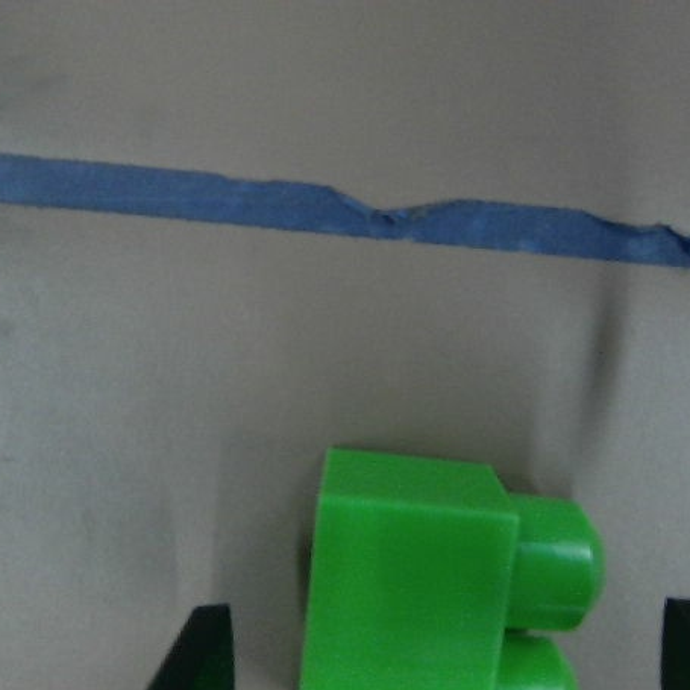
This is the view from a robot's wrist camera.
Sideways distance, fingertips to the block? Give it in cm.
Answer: 0.7 left
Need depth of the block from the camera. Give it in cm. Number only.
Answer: 13.0
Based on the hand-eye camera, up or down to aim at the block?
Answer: up
